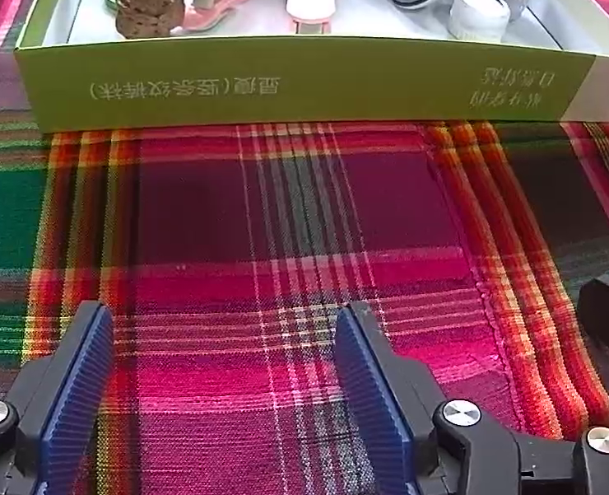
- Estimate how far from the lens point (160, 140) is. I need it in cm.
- 15.7 centimeters.
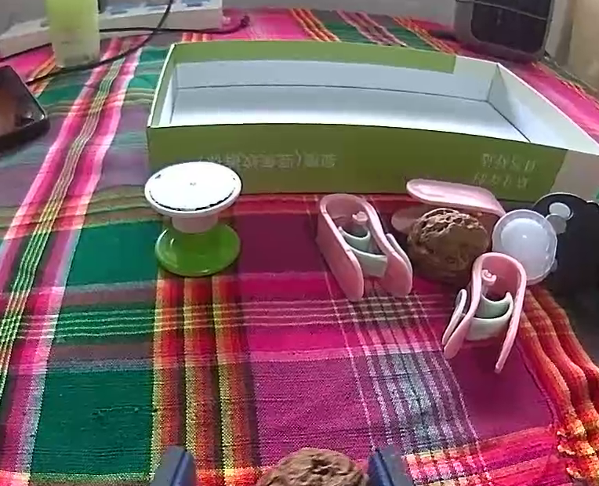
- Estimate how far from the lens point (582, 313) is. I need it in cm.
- 17.8 centimeters.
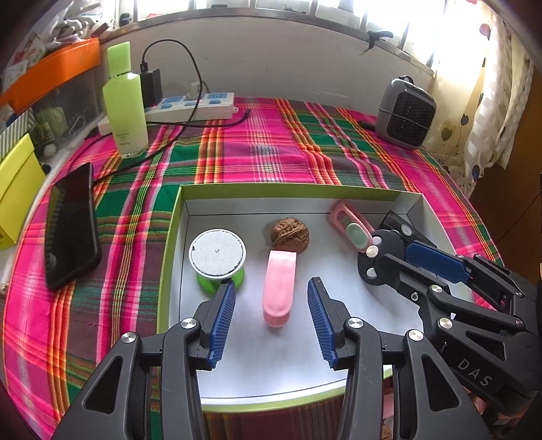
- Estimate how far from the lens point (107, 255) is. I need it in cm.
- 13.8 centimeters.
